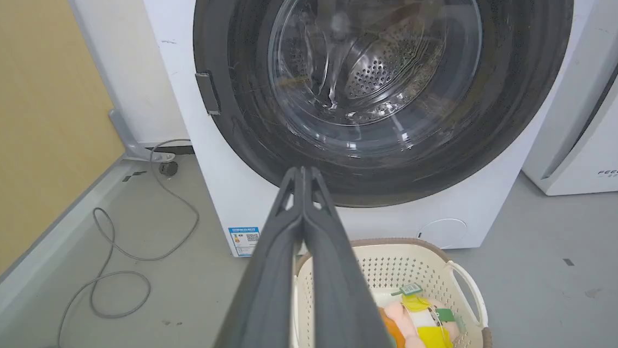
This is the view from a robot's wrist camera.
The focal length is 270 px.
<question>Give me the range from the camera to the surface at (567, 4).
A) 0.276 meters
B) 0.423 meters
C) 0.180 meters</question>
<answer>A)</answer>
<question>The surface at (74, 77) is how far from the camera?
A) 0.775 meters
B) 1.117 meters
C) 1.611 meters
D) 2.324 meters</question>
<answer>A)</answer>
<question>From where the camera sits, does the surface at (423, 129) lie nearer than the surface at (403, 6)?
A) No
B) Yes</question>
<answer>A)</answer>
